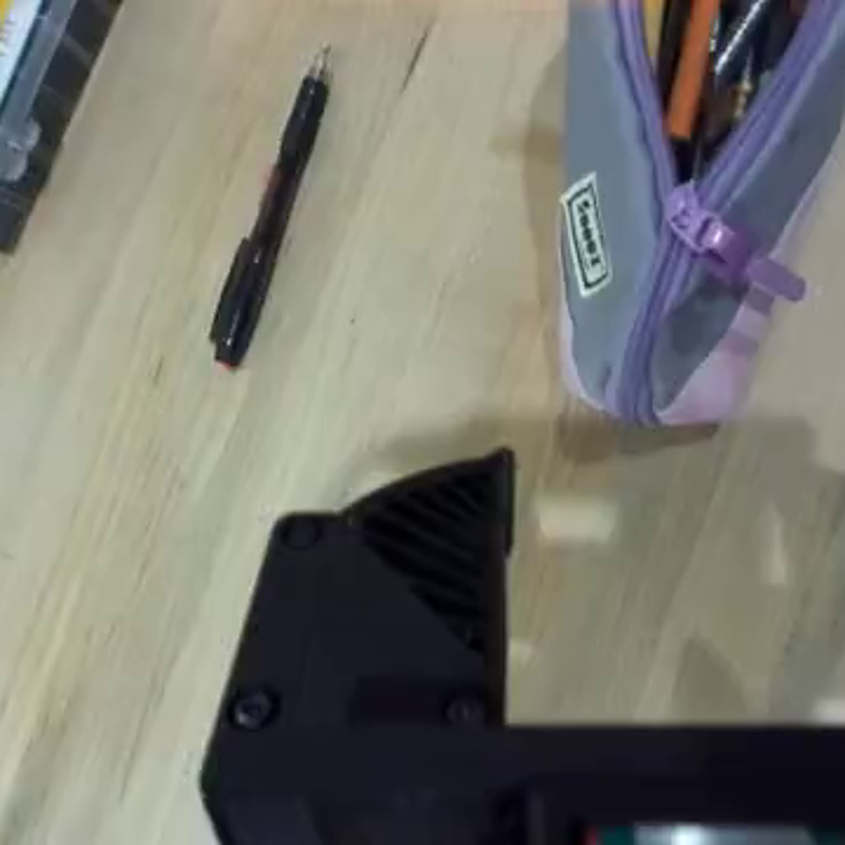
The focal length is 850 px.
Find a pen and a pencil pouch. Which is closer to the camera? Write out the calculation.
Pen: at (247, 285), depth ≈ 36.0 cm
Pencil pouch: at (679, 278), depth ≈ 27.2 cm
Compare the depths: 27.2 < 36.0
Closer: pencil pouch
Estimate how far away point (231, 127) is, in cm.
37.6
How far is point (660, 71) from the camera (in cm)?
30.6
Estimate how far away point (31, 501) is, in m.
0.368
